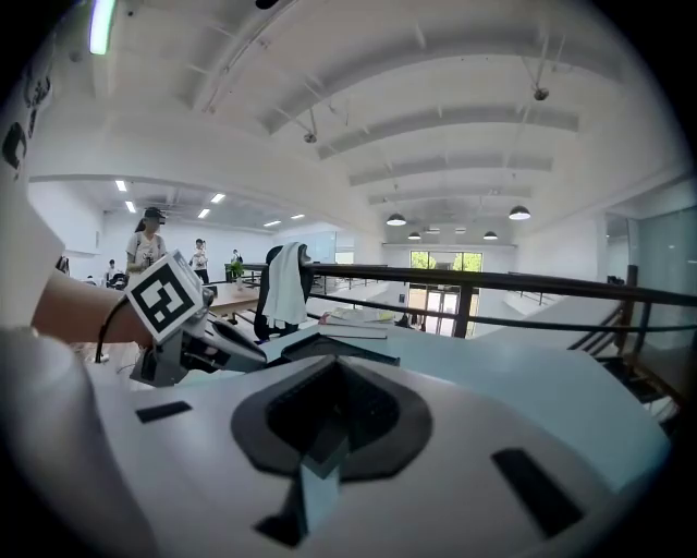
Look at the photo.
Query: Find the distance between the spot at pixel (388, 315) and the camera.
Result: approximately 0.669 m
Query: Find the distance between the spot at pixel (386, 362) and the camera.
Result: approximately 0.334 m
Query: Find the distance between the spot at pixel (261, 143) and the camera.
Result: approximately 2.507 m
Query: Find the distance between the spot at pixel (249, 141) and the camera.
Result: approximately 2.344 m
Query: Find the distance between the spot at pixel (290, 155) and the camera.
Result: approximately 3.078 m
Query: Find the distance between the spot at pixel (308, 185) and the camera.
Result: approximately 3.594 m
